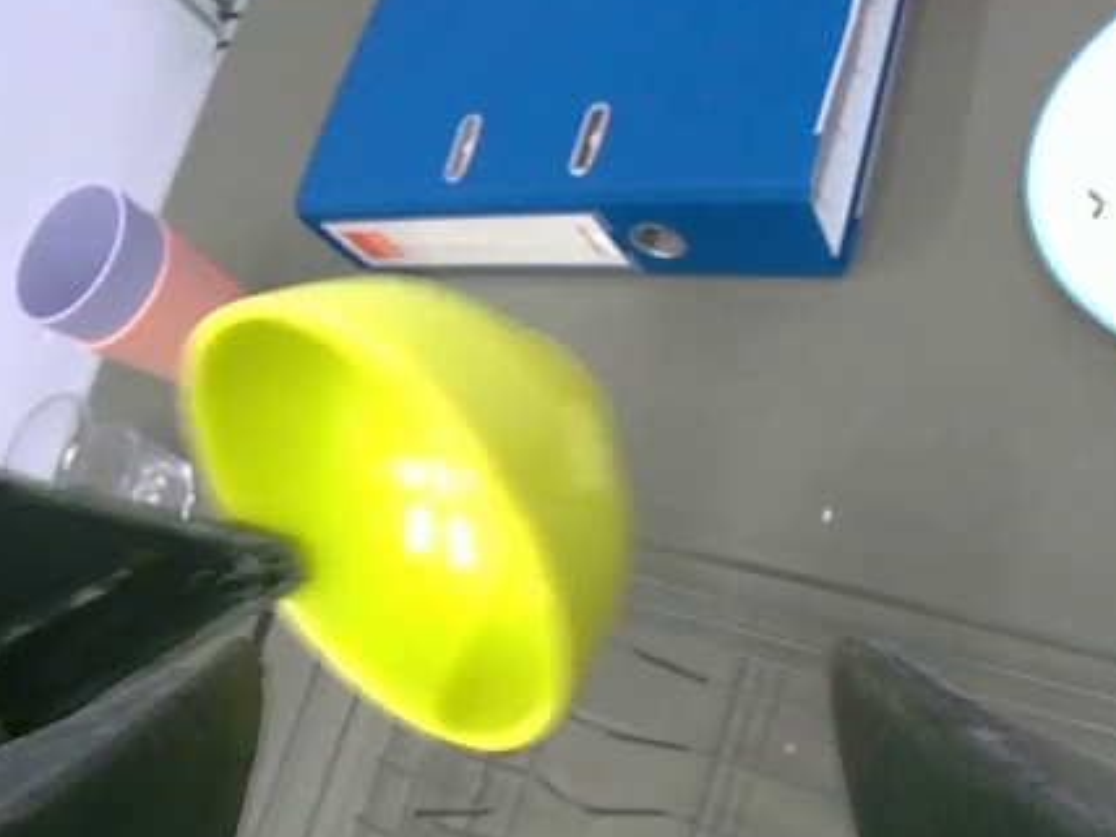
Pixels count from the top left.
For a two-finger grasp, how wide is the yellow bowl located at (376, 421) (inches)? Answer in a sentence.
It's about 4.3 in across.
